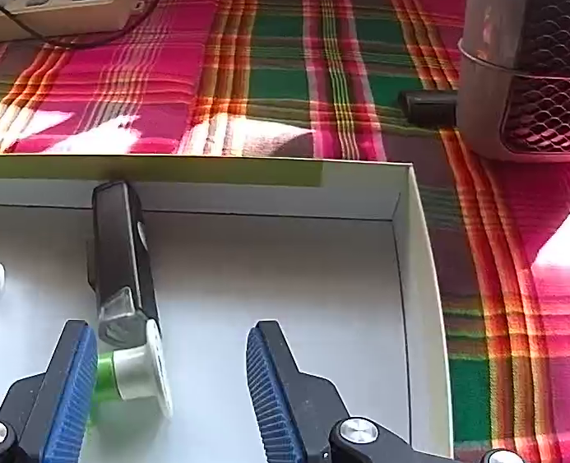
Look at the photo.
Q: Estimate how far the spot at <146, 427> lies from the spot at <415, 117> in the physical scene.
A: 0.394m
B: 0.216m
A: B
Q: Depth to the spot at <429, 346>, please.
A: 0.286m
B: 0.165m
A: B
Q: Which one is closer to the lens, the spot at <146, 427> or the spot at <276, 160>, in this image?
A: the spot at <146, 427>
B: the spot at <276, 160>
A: A
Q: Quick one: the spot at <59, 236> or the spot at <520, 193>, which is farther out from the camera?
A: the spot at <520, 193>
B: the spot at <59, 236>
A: A
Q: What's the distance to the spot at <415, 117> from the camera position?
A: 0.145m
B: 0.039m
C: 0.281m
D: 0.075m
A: C
